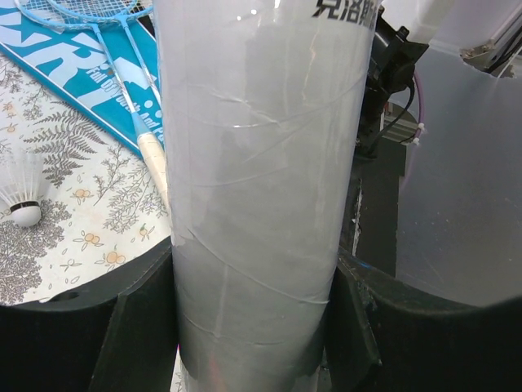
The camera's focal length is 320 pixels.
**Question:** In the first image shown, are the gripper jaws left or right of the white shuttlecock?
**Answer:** Right.

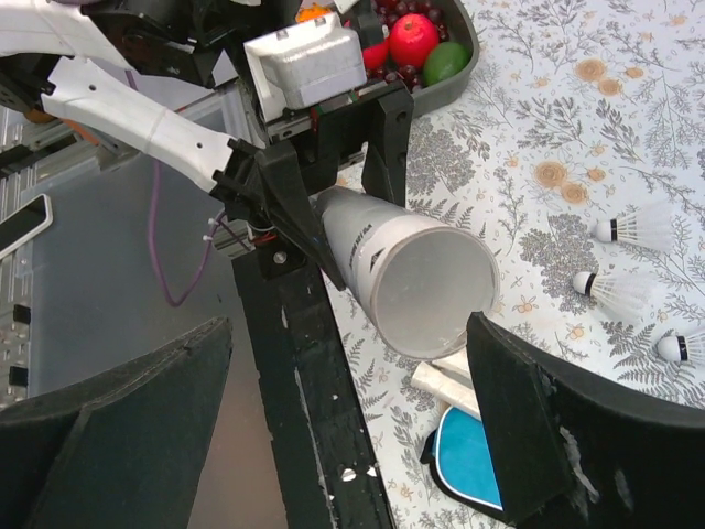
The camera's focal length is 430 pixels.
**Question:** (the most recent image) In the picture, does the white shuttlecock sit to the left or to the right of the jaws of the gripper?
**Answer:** Right.

